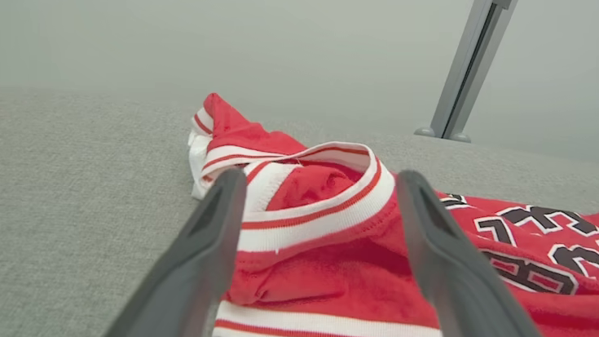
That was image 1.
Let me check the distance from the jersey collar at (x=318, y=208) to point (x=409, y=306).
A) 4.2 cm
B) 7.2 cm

B

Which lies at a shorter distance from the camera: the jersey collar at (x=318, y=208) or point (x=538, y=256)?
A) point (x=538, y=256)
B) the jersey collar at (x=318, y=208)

B

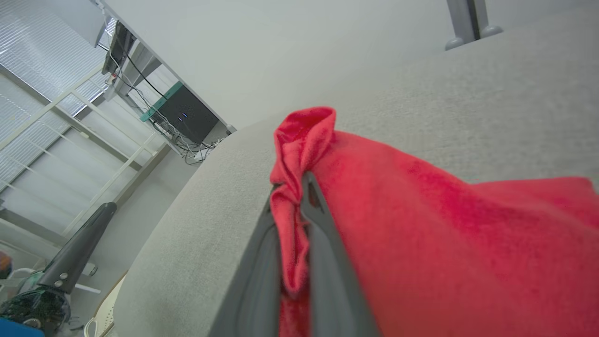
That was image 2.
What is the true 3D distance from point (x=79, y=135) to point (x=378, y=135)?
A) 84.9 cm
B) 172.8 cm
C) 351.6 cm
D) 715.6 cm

C

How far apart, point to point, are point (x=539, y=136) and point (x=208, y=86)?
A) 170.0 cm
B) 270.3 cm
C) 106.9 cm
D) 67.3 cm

C

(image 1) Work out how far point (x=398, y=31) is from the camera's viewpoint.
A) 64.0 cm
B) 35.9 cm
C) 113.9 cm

A

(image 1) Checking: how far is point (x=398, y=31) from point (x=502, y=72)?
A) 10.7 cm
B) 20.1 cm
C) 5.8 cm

B

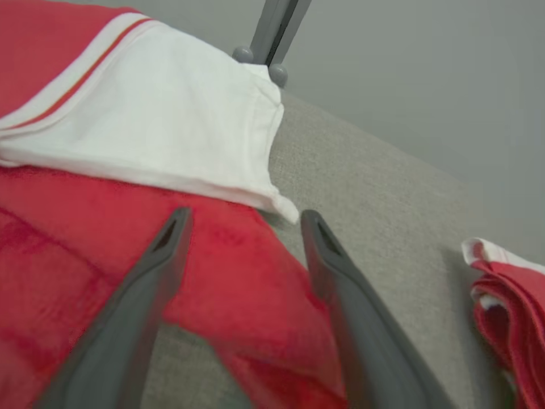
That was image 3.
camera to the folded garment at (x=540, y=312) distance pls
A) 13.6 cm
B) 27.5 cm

A

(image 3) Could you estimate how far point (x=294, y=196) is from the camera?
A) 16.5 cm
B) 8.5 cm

A

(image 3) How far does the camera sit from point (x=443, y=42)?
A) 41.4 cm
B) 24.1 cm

A

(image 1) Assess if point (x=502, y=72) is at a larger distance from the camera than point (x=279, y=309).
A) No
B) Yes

B

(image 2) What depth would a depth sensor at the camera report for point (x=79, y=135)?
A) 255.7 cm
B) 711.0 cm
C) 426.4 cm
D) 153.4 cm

A

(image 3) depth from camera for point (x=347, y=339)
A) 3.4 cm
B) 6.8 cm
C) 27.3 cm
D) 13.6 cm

B

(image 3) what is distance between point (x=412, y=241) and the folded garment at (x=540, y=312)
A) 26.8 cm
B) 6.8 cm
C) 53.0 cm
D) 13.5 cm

B

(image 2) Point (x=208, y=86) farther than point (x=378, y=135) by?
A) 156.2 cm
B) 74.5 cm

B

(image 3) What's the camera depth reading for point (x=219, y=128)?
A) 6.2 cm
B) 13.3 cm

B

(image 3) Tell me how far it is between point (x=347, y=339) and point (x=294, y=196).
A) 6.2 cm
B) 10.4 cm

B

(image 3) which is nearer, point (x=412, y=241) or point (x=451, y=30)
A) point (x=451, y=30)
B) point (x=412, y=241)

B

